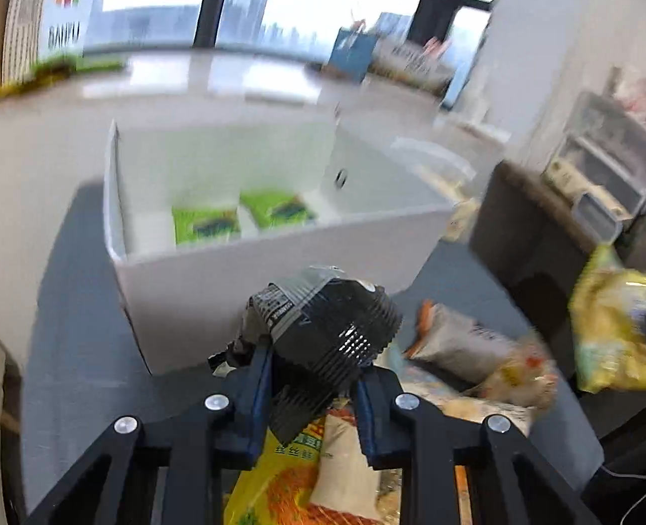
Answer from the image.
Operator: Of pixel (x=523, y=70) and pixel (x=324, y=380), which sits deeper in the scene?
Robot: pixel (x=523, y=70)
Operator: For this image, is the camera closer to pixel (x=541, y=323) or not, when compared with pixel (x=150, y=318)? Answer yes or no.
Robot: no
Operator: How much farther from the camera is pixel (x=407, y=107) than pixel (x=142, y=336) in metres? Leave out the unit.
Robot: 0.450
